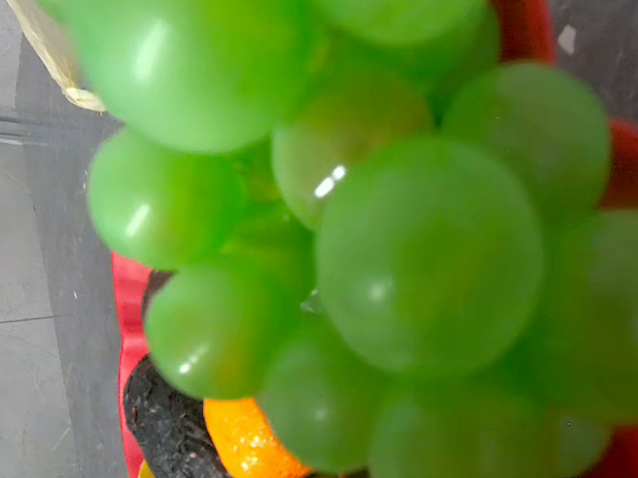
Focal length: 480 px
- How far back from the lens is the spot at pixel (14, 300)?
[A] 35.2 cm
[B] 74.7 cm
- B
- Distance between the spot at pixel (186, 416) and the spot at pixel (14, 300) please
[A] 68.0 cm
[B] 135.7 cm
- A
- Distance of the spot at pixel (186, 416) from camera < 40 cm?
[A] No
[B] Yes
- B
